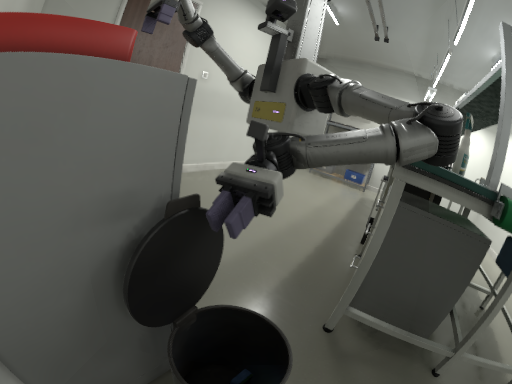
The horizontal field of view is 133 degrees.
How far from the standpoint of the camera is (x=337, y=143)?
342 millimetres

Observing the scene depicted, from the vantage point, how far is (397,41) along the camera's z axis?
229.9cm

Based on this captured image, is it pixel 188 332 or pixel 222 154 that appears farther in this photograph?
pixel 222 154

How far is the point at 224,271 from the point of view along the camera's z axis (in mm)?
1085

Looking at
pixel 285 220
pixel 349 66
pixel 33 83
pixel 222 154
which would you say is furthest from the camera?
pixel 349 66

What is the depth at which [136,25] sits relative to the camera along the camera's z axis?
1.399 metres

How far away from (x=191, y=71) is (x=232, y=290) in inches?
87.36

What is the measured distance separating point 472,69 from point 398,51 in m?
1.305

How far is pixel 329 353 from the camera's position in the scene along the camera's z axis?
26.89 inches

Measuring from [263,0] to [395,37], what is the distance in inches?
78.53

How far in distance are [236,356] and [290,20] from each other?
122.1 centimetres

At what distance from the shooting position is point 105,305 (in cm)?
28.4

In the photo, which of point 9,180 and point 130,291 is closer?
point 9,180

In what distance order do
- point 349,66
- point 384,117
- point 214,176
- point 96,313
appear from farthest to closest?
point 349,66
point 214,176
point 384,117
point 96,313

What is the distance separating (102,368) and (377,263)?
1.052 m

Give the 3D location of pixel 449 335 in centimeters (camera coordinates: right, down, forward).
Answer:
(109.8, 81.4, 71.1)

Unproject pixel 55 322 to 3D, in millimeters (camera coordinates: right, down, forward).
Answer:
(-317, 206, 200)

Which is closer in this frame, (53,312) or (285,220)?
(53,312)

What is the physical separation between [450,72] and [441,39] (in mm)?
1070

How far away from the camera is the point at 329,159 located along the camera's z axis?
35.6 cm

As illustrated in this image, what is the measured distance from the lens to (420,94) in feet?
10.490

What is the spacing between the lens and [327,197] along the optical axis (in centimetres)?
288.0

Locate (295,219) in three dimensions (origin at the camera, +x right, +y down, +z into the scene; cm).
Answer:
(35.3, 24.6, 194.1)
